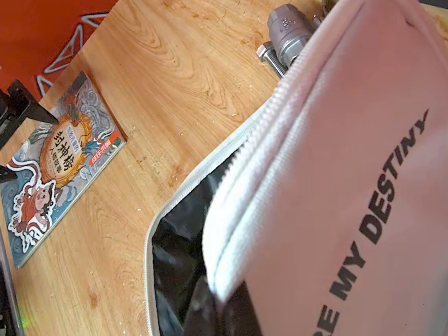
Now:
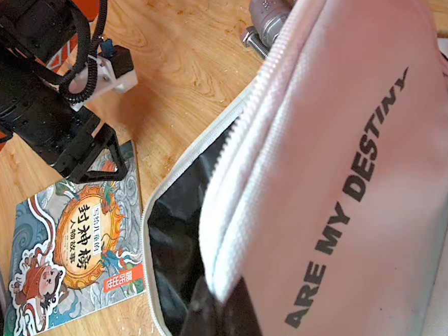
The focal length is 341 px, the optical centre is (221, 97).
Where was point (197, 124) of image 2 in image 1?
[208, 136]
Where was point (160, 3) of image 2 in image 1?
[176, 3]
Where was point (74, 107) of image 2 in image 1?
moved
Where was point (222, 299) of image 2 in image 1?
on the gripper
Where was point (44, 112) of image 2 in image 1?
moved
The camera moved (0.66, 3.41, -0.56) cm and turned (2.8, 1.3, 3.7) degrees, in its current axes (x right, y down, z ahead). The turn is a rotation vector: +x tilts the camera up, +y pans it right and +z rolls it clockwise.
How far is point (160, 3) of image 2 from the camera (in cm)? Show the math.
Match in image 1: (176, 3)
Lens distortion: small, but non-square pixels can throw off triangulation
Estimated depth ≈ 52.5 cm
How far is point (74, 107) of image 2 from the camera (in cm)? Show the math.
Match in image 1: it moved, so can't triangulate
Estimated depth ≈ 37.2 cm
